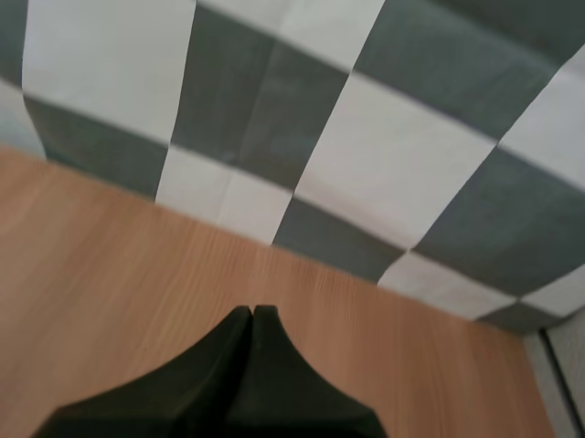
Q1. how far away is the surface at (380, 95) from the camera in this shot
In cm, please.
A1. approx. 39.3 cm

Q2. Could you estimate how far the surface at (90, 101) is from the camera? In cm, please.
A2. approx. 44.4 cm

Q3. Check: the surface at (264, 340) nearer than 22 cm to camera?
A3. yes

